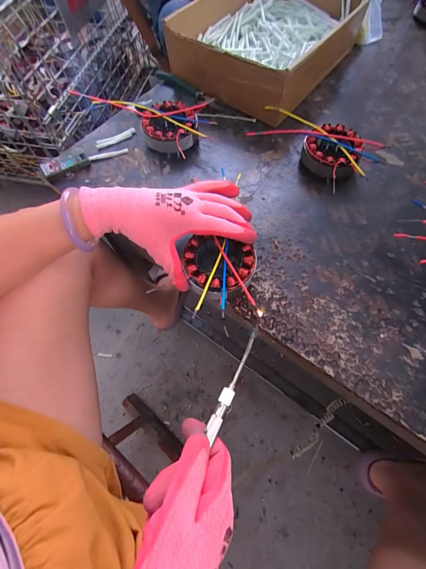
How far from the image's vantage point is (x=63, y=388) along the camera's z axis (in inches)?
14.78

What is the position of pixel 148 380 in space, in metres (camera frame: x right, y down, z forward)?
(-0.186, 0.278, 0.855)

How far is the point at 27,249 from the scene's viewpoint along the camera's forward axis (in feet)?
0.954

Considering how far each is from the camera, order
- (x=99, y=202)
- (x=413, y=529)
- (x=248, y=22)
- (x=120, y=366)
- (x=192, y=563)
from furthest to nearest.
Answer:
(x=120, y=366) > (x=248, y=22) > (x=413, y=529) > (x=99, y=202) > (x=192, y=563)

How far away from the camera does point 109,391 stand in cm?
84.9

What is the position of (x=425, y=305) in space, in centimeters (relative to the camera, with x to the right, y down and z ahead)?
(26.1, 2.4, 33.2)

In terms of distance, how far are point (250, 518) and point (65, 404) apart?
596 mm

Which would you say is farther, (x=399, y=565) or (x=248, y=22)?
(x=248, y=22)

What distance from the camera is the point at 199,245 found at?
33.9 cm

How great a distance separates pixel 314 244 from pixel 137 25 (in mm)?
1257

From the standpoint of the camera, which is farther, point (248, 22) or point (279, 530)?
point (279, 530)

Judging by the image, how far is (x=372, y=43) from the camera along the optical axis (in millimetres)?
557

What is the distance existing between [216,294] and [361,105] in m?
0.458

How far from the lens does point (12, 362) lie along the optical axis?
1.132ft

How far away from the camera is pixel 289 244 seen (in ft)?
1.227

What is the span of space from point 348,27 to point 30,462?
30.74 inches

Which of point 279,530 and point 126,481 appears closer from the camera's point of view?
point 126,481

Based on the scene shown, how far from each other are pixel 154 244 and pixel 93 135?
11.64 inches

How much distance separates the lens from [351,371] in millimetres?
305

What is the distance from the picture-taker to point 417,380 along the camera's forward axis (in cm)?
29.8

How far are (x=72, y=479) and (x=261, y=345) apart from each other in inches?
24.85

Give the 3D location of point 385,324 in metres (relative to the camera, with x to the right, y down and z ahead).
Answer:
(0.206, 0.046, 0.325)

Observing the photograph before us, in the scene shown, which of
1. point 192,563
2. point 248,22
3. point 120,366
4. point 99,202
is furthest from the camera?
point 120,366
